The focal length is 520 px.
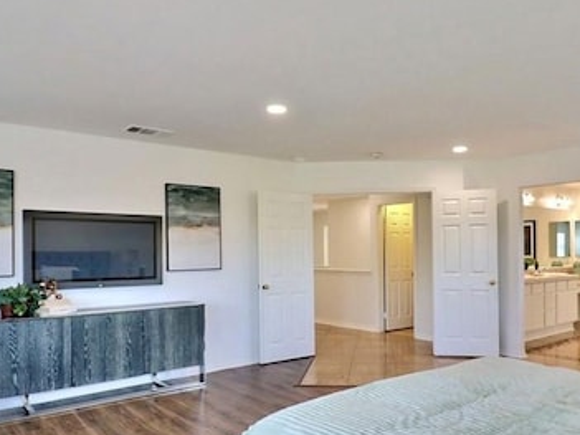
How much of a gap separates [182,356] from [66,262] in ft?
4.33

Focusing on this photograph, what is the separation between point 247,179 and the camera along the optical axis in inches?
234

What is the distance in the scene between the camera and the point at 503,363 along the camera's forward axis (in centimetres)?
270

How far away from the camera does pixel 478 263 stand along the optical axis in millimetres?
5827

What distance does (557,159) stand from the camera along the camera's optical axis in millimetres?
5419

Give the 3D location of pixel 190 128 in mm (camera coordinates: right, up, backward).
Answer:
(-839, 753, -4652)

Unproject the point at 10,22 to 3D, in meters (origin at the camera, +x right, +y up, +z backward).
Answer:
(-1.29, 0.90, -2.63)

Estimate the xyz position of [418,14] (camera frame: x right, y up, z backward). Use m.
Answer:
(0.60, 0.93, -2.44)

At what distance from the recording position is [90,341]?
4369 millimetres

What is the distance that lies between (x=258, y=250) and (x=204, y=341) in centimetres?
123

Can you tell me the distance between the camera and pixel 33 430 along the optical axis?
3770mm

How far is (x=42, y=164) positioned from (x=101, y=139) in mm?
569

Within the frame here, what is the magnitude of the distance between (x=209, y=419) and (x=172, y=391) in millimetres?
938

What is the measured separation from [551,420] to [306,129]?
130 inches

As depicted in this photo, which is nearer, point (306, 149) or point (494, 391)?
point (494, 391)

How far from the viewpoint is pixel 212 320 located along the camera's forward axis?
18.2 feet

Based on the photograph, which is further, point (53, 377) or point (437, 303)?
point (437, 303)

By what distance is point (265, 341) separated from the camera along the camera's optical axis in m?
5.77

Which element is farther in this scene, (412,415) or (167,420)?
(167,420)

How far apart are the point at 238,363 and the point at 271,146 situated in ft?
7.77

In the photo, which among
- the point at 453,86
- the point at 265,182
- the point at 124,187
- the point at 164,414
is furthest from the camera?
the point at 265,182

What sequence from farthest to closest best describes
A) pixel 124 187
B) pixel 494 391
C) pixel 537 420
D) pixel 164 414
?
pixel 124 187, pixel 164 414, pixel 494 391, pixel 537 420

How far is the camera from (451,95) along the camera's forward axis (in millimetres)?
3602
